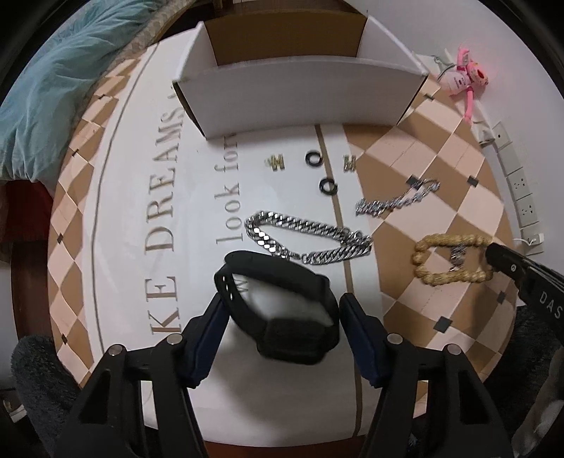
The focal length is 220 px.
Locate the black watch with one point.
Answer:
(282, 310)

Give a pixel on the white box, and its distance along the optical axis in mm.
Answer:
[302,94], 131 mm

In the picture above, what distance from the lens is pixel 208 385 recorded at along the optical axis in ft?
0.42

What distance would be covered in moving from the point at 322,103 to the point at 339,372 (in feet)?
0.66

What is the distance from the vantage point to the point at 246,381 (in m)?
0.13

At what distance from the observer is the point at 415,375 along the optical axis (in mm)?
51

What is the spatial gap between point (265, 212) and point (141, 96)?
23.9 centimetres

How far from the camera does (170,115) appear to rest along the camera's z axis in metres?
0.18

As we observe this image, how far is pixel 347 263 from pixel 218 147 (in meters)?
0.14

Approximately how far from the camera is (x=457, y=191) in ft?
0.50

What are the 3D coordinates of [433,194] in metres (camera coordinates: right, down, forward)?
(0.131, -0.039, 0.154)

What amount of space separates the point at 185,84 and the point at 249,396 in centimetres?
21.9

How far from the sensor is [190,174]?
0.526 feet

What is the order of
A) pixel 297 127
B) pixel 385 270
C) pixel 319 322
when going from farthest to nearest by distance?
pixel 297 127, pixel 385 270, pixel 319 322

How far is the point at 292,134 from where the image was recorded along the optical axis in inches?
6.53

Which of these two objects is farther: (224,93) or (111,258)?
(111,258)

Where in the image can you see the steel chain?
(306, 240)

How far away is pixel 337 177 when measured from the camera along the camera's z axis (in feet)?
0.52

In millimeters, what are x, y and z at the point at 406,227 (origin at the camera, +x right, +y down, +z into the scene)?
(96, -10, 149)

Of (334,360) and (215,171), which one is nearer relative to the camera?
(334,360)
